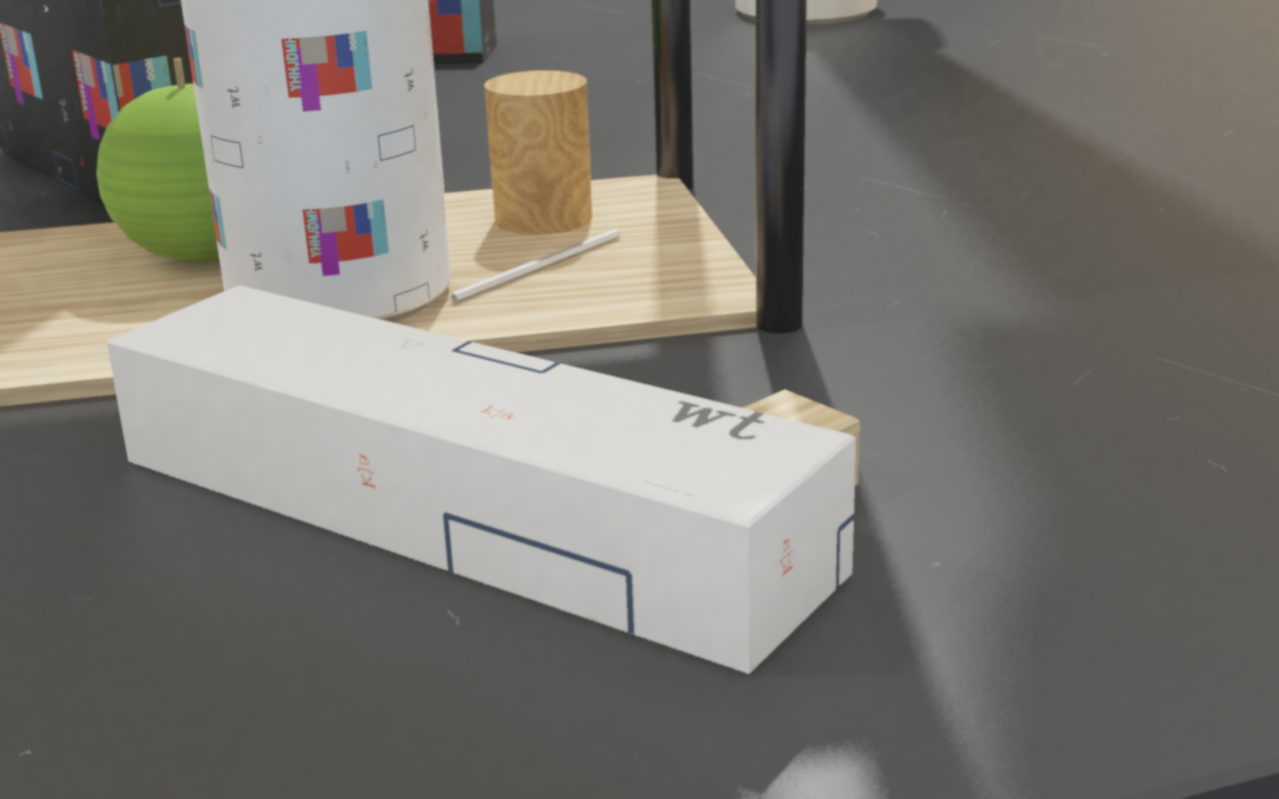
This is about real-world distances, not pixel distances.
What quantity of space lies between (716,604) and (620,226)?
0.919ft

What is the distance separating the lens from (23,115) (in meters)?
0.696

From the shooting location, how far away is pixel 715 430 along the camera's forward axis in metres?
0.361

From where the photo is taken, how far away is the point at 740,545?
32.5 centimetres

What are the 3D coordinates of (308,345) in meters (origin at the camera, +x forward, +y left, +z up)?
(0.415, 0.086, 0.014)

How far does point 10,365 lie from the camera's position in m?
0.489

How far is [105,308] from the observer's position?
531 millimetres

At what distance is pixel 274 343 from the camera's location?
41.7cm

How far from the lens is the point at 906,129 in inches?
28.43

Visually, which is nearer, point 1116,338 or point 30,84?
point 1116,338

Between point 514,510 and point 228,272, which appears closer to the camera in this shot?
point 514,510

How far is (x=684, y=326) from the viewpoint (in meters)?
0.509

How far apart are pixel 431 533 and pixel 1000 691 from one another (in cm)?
13.6

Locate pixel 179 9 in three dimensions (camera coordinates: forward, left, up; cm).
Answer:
(61.2, 17.6, 14.9)

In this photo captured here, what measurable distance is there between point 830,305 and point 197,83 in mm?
212

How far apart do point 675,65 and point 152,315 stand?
0.226 metres

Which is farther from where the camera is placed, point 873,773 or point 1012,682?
point 1012,682
